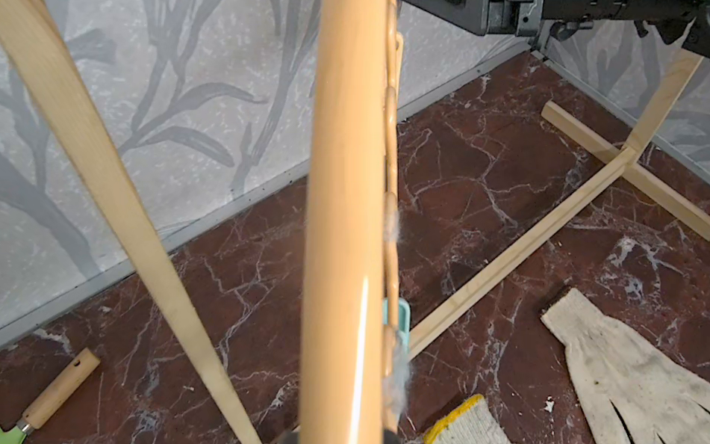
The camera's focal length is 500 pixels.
### The surface at (484, 185) or the surface at (115, 368): which one is nearer the camera?
The surface at (115, 368).

### What's the camera's distance to the surface at (708, 409)?
0.558 m.

### How far is the surface at (620, 291) from me, looking through this camera?
0.631 m.

### depth of the surface at (523, 74)
0.832 m.

### Estimate the camera's range to the surface at (124, 401).
0.543 m.

### Checking: how far is the surface at (452, 425) from my camera right now?
0.532 m.

